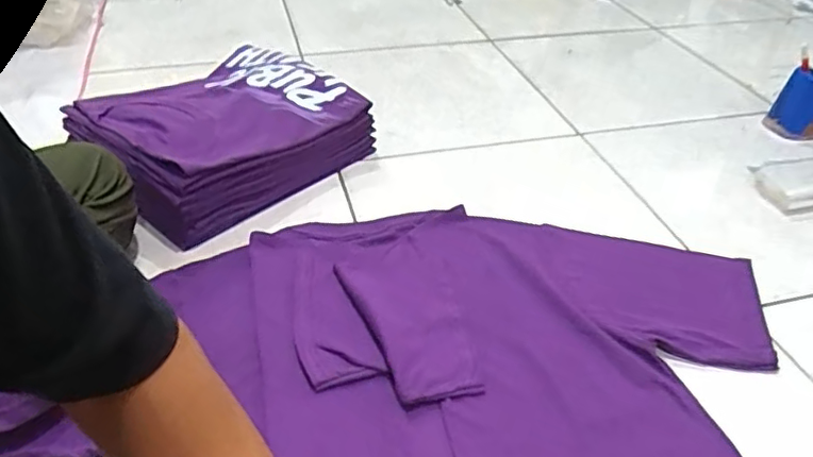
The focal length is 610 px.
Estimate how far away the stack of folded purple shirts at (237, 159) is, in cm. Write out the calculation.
Opposite edges: (140, 216), (366, 97)
Physical size ≈ 37.2 cm
Size in the image = √((366 - 140)² + (216 - 97)²) = 255 px
Depth = focal length × physical size / size in the image = 610 × 37.2 / 255 = 89.0 cm
